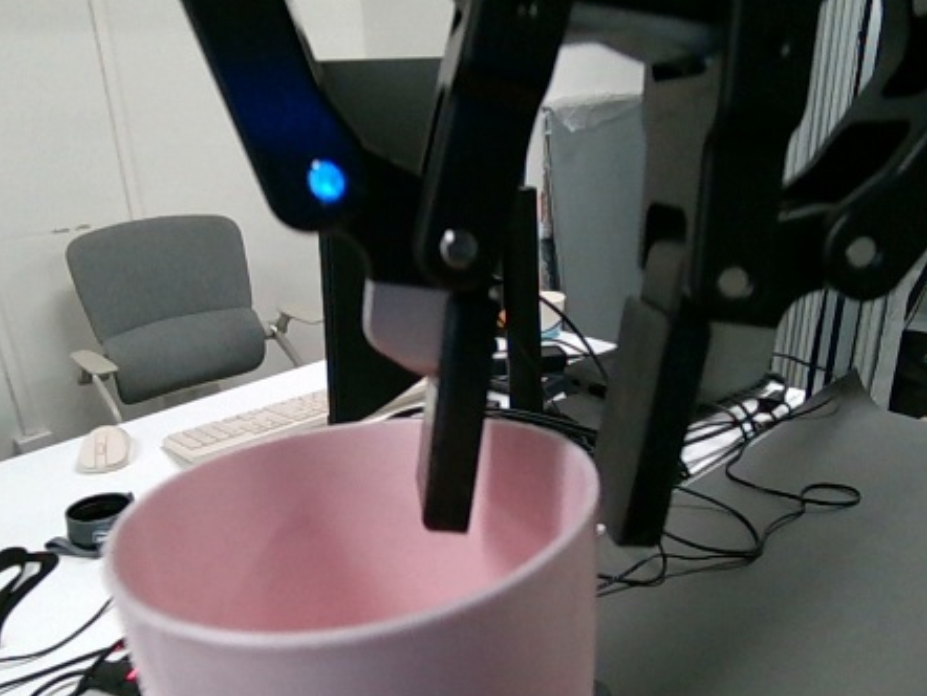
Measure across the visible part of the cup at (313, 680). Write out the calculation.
Actual size ~ 5.6 cm
Opposite edges: (139, 680), (592, 680)
Size in the image = 592 - 139 = 453 px
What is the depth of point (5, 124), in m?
1.908
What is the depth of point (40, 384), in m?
2.135
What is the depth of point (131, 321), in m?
2.034
